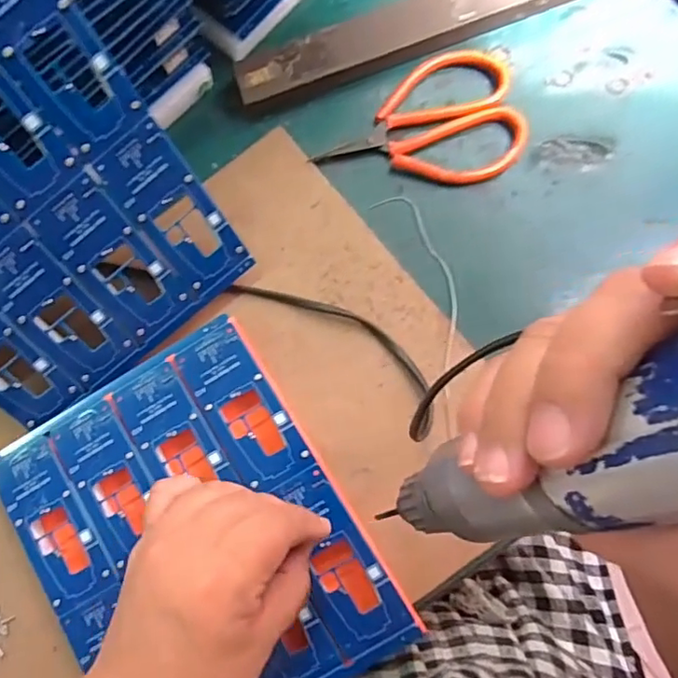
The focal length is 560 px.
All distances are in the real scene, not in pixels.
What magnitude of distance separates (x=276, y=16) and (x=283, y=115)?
0.209 ft

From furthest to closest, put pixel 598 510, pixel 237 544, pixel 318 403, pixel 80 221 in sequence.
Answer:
pixel 318 403 → pixel 80 221 → pixel 237 544 → pixel 598 510

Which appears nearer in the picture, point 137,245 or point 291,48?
point 137,245

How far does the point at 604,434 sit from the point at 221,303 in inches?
8.82

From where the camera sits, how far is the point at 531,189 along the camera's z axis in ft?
1.17

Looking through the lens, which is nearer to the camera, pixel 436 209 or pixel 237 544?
pixel 237 544

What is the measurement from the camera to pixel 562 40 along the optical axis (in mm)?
375

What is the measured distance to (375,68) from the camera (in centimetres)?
36.1

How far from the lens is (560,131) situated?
0.36 m

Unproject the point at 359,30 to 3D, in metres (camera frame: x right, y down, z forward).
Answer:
(0.007, -0.180, 0.354)

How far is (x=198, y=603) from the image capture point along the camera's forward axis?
19.5 cm

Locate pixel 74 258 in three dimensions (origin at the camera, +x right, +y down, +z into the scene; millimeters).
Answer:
(-136, -41, 269)

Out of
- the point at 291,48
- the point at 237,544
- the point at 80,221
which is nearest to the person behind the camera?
the point at 237,544

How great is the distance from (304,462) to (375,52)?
243 millimetres

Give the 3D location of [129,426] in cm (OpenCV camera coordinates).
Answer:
(-11.6, 4.8, 28.9)

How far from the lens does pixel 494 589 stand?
15.60 inches

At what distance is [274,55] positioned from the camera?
1.139ft

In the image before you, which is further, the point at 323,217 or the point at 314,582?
the point at 323,217

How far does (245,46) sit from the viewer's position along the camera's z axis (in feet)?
1.17

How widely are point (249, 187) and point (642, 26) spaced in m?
0.24

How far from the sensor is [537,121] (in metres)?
0.36

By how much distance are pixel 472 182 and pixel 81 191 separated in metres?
0.22

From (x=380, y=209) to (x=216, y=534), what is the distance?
0.21 metres
